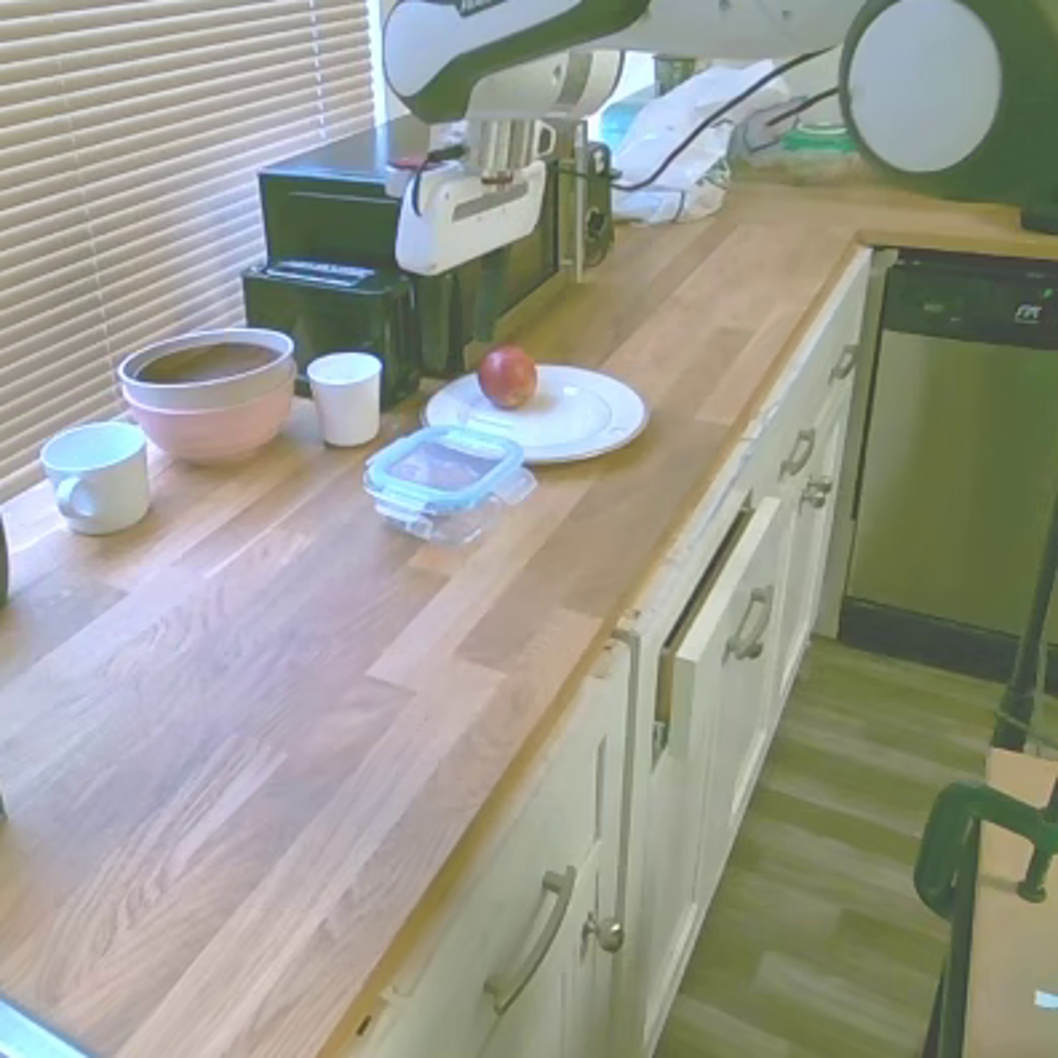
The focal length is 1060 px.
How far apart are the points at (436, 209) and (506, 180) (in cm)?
9.1
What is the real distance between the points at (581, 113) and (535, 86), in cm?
5.8
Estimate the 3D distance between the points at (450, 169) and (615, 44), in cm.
25.7
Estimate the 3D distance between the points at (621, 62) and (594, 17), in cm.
17.3
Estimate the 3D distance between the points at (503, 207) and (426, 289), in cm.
10.3
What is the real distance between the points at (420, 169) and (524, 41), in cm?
19.3
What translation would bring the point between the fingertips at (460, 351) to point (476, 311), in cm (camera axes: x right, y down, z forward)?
1.6, -3.9, 2.2
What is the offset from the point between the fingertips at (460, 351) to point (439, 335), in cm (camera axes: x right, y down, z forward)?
-2.2, -0.9, -5.8
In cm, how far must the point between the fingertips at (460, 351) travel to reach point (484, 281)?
6.8
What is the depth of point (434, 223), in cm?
81.6
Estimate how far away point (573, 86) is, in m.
0.736
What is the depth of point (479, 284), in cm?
96.9
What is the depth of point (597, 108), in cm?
76.5
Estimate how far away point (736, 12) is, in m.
0.546
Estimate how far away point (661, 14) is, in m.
0.564
